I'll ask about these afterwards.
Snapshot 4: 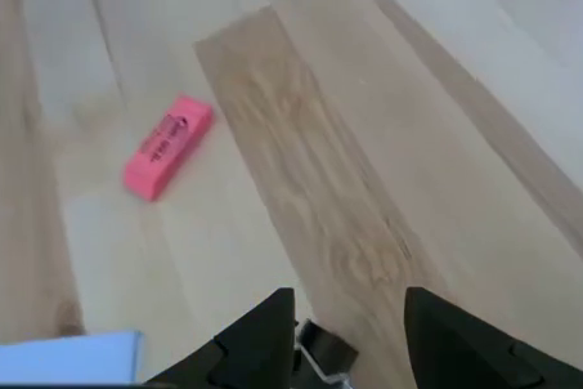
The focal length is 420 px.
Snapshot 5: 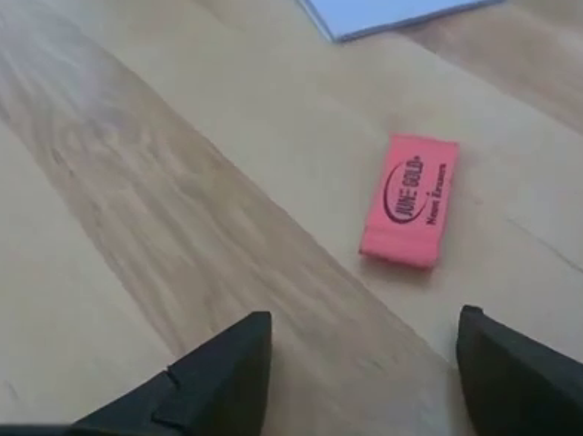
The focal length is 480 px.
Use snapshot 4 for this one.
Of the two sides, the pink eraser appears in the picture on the left.
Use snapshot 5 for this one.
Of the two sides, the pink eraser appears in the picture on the right.
